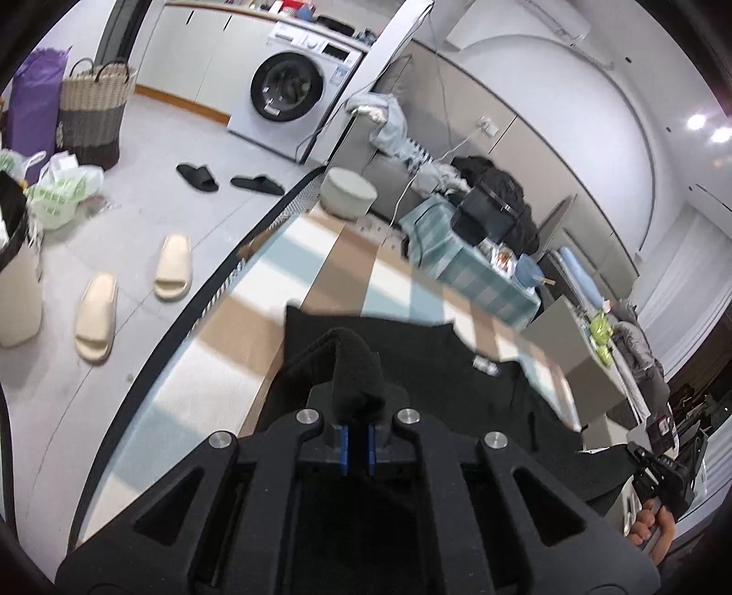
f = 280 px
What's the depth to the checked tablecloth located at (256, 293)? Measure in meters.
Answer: Depth: 0.30 metres.
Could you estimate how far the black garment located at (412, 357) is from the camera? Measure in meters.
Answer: 0.33 metres or so.
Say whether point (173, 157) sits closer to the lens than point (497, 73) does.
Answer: yes
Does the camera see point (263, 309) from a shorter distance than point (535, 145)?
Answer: yes
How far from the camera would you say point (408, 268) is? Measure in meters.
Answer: It's 0.51 metres away.
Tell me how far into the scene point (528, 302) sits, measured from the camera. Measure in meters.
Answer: It's about 1.23 metres away.
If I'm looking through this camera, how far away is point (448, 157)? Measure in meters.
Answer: The camera is 2.19 metres from point (448, 157).
